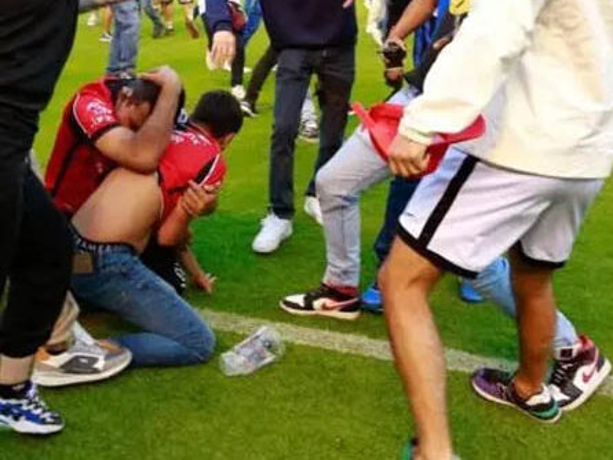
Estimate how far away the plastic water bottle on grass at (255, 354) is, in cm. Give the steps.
Edges: (224, 374), (280, 335)
Real span: about 27.1 cm
Span in pixels = sqrt((280 - 224)^2 + (374 - 335)^2) = 68 px
Focal length: about 890 px
Distance from the camera = focal length * real span / span in pixels = 890 * 27.1 / 68 = 354.7 cm
